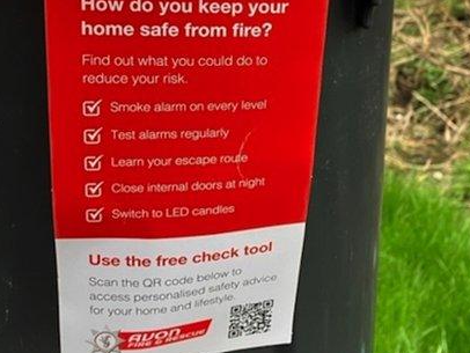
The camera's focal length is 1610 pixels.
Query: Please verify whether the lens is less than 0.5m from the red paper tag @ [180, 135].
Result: nope
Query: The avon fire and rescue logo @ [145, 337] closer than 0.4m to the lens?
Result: nope
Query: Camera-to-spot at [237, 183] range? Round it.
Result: 0.85m
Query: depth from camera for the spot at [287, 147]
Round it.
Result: 0.86m
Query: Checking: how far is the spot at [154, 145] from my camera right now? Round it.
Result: 0.83m
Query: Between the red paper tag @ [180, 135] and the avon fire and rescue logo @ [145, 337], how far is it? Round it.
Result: 0.11m
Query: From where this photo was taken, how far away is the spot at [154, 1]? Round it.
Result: 0.81m
